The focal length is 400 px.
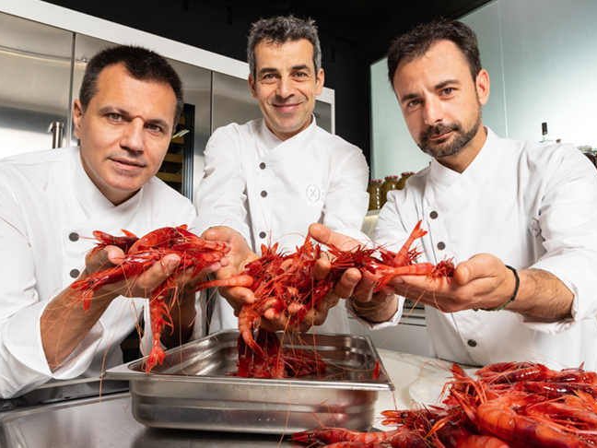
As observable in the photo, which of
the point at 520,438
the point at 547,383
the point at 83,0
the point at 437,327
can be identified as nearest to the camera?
the point at 520,438

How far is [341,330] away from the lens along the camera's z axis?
2291mm

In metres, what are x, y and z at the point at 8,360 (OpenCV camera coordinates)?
(-0.88, 0.41, 1.23)

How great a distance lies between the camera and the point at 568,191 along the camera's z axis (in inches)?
66.2

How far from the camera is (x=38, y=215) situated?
5.68ft

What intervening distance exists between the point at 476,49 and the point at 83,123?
75.3 inches

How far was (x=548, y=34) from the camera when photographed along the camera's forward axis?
11.5ft

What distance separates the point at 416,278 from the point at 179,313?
3.79ft

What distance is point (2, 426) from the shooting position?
105 centimetres

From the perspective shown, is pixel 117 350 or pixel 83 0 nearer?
pixel 117 350

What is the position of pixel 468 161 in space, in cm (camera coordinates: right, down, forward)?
(88, -32, 206)

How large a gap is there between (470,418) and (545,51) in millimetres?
3792

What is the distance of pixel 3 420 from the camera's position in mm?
1085

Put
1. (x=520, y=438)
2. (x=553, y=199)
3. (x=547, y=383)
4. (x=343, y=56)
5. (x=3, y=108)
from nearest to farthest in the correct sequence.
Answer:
(x=520, y=438), (x=547, y=383), (x=553, y=199), (x=3, y=108), (x=343, y=56)

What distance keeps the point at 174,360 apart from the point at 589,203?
5.67 ft

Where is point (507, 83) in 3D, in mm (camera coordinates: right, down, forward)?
(2001, -1347, 3793)

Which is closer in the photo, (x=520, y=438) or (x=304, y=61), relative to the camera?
(x=520, y=438)

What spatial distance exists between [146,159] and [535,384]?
64.4 inches

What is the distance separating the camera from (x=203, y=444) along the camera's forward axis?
944mm

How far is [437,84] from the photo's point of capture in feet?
6.12

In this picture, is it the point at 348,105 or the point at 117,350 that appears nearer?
the point at 117,350

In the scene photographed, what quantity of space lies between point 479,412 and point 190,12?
14.9 ft

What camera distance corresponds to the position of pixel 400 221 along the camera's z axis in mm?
2220
